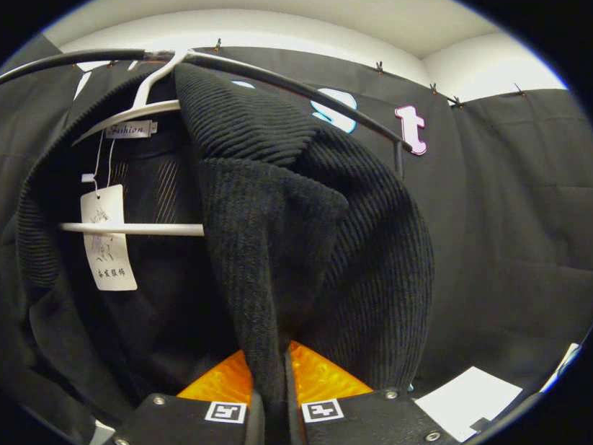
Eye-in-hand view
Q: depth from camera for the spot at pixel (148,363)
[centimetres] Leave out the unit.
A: 15.1
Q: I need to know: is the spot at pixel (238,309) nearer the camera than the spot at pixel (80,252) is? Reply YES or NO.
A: YES
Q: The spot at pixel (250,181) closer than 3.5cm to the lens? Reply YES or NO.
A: NO
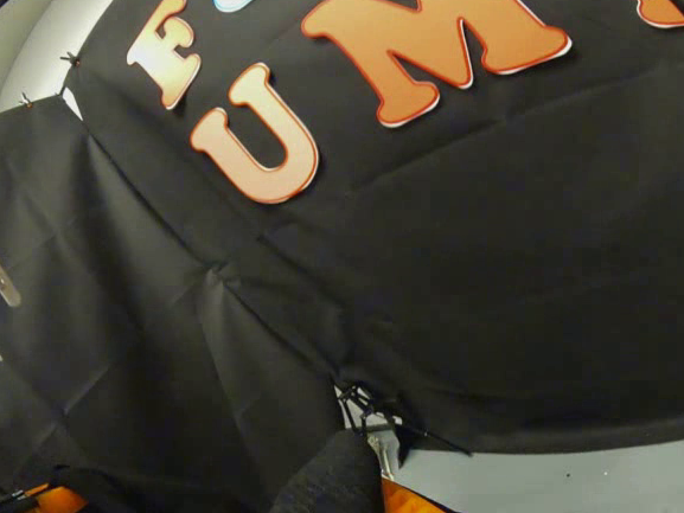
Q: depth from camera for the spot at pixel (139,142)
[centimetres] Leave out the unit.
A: 98.4
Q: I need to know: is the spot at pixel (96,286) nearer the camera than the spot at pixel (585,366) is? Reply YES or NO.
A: NO
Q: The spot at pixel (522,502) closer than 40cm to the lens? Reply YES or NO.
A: NO
